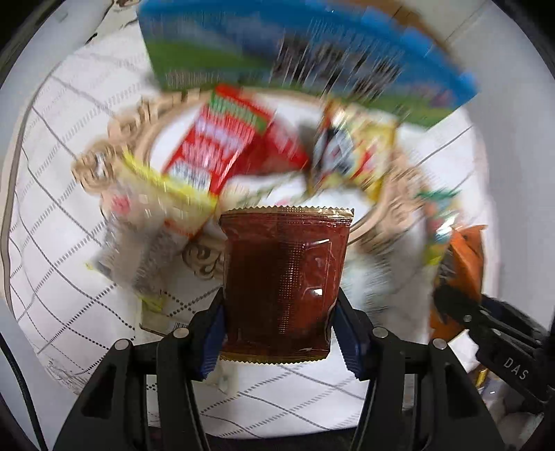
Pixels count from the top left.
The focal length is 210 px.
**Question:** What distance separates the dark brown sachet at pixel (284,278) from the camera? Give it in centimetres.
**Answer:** 9.2 cm

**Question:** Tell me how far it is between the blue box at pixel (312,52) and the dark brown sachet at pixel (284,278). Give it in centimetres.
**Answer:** 15.0 cm

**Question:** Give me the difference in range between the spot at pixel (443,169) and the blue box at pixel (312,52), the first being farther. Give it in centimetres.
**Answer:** 13.1 cm

